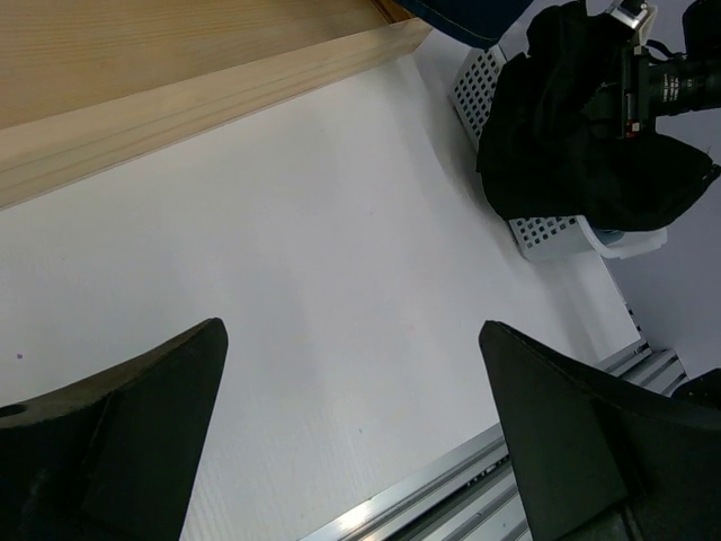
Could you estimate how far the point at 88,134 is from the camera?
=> 254 millimeters
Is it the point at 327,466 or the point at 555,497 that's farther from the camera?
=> the point at 327,466
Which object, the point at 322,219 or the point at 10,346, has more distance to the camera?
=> the point at 322,219
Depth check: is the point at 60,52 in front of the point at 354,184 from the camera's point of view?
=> yes
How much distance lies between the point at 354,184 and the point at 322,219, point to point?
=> 65 millimeters
